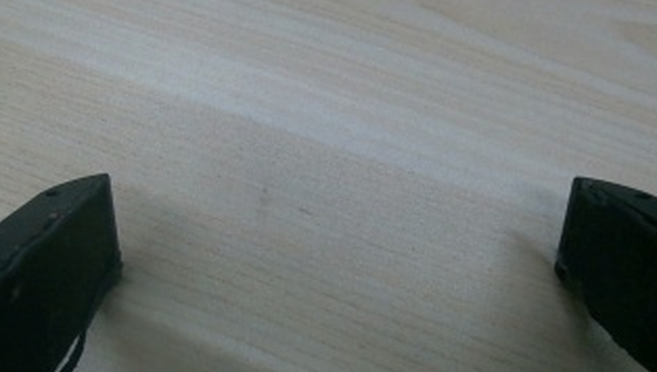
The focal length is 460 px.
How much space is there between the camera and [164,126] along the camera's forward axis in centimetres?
11.1

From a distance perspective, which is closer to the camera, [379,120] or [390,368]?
[390,368]

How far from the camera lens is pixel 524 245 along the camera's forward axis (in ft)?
0.34

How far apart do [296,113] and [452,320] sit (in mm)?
60

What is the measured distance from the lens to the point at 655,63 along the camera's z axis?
12.8cm

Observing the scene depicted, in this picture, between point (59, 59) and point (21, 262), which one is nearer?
point (21, 262)

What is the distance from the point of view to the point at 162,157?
4.24 inches

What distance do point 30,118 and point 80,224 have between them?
0.194 feet

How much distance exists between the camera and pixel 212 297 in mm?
96

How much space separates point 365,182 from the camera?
0.356ft

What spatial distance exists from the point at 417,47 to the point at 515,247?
2.31 inches

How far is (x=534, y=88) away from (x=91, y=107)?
116mm

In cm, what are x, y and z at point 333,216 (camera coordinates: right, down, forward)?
(0.1, 0.7, 10.5)

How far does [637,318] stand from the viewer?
0.245ft

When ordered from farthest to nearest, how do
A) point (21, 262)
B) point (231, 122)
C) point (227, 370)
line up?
point (231, 122) > point (227, 370) > point (21, 262)

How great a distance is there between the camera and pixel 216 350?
0.09 m

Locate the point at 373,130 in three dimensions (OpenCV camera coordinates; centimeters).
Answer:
(1.1, -1.4, 11.4)

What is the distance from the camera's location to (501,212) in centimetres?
10.8

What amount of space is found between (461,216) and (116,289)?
78mm

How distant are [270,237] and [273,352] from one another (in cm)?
2.4

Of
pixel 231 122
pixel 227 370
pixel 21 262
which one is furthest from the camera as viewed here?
pixel 231 122

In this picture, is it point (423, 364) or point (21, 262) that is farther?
point (423, 364)

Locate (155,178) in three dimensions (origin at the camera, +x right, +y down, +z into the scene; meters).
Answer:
(-0.041, -0.002, 0.105)
